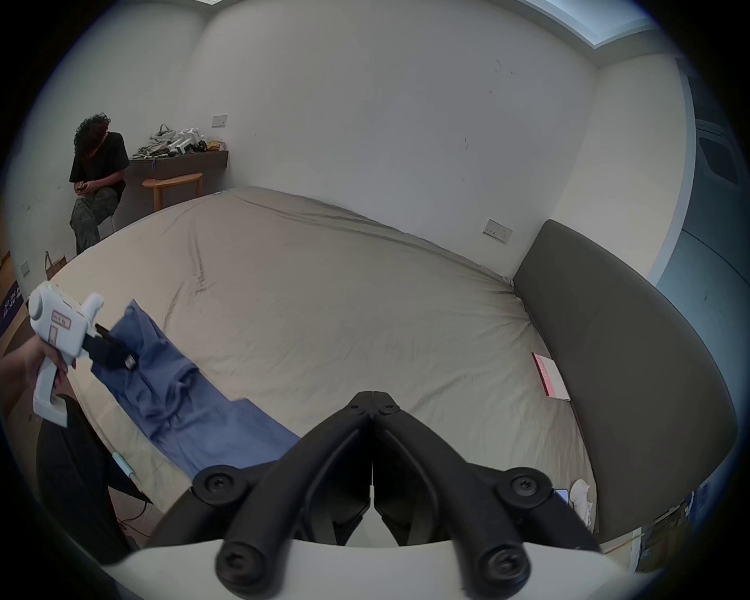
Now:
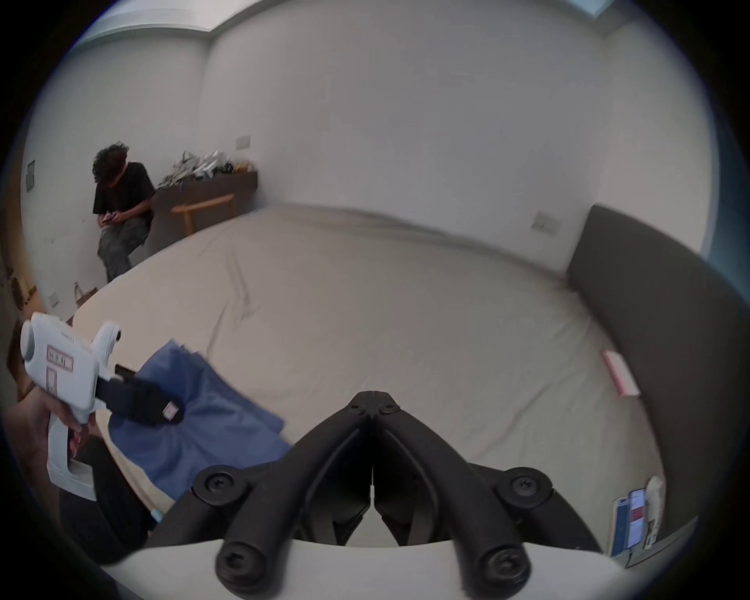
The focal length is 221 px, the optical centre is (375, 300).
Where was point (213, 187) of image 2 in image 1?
[185, 164]
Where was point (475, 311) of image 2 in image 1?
[404, 304]
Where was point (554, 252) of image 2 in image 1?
[502, 259]
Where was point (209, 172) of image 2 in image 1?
[182, 149]
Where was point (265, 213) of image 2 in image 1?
[230, 195]
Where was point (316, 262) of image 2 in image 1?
[268, 247]
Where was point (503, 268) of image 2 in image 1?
[446, 268]
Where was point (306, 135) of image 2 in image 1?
[280, 122]
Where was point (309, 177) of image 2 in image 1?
[277, 164]
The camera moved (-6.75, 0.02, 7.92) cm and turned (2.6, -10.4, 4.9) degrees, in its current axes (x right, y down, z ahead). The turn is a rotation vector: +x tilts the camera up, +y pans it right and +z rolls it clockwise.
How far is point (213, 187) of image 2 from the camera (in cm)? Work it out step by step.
In image 1: (185, 164)
Lens distortion: too large to triangulate
Depth by eye ≈ 107.1 cm
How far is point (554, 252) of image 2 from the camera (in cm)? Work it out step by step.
In image 1: (502, 259)
Lens distortion: too large to triangulate
Depth by eye ≈ 104.5 cm
